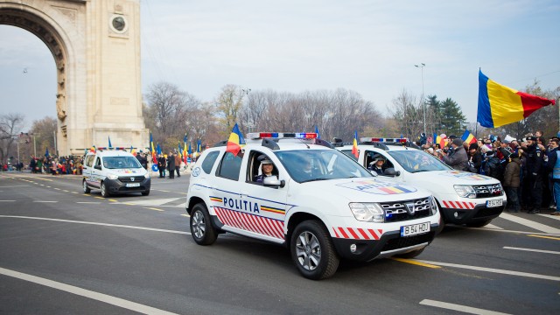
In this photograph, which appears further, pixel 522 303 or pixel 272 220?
pixel 272 220

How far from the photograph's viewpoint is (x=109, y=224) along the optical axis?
10930 mm

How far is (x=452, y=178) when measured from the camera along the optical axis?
349 inches

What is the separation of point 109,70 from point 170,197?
87.9 feet

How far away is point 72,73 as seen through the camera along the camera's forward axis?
133 feet

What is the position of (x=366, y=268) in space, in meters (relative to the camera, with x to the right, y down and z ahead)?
(1.22, 1.57, 6.46)

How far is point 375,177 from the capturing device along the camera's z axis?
23.1 ft

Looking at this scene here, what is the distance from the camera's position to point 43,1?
38.9 meters

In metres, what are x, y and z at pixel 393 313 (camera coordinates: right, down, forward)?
(1.16, 1.60, 4.66)

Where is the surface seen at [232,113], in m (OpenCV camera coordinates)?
(-8.26, -7.65, 78.81)

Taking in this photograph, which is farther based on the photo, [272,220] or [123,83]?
[123,83]

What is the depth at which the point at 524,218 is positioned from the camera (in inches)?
429

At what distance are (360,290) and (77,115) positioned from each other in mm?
40237

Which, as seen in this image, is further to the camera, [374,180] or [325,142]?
[325,142]

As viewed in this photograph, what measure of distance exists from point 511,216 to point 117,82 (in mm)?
36402

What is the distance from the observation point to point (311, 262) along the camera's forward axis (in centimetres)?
595

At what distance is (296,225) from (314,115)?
66.1 m

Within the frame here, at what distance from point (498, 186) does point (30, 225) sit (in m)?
10.6

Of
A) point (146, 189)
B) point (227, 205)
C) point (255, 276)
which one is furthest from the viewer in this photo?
point (146, 189)

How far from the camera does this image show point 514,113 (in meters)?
12.1

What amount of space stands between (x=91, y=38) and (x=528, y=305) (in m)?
42.4

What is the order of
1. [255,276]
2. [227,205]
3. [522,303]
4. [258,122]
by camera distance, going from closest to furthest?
[522,303] < [255,276] < [227,205] < [258,122]

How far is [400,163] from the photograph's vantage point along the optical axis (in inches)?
388
